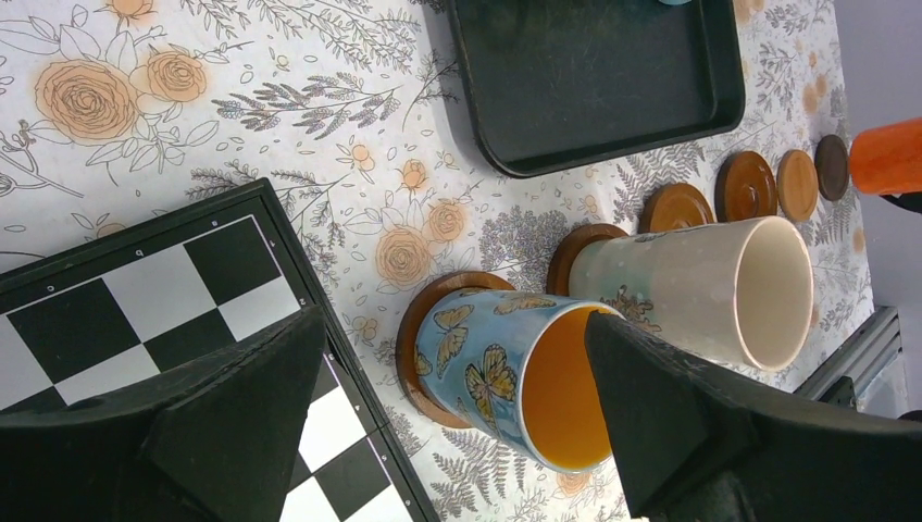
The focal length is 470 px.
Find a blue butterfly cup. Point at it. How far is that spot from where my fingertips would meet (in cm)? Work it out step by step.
Where the fingertips would meet: pixel (456, 325), depth ≈ 14.9 cm
Blue butterfly cup: pixel (503, 372), depth ≈ 21.6 cm
Forward = object depth - fingertip depth = 21.6 - 14.9 = 6.7 cm
Right of the fingertips ≈ 2.1 cm
Down from the fingertips ≈ 3.0 cm
Distance = sqrt(forward^2 + right^2 + down^2) = sqrt(6.7^2 + 2.1^2 + 3.0^2) = 7.6 cm
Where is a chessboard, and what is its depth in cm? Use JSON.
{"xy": [129, 305], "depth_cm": 21.6}
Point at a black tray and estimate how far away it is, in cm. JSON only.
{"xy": [603, 78], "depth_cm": 40.6}
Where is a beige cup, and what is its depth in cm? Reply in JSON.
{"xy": [709, 283], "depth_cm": 26.5}
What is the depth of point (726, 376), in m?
0.094
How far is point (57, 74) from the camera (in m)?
0.218
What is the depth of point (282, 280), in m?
0.252
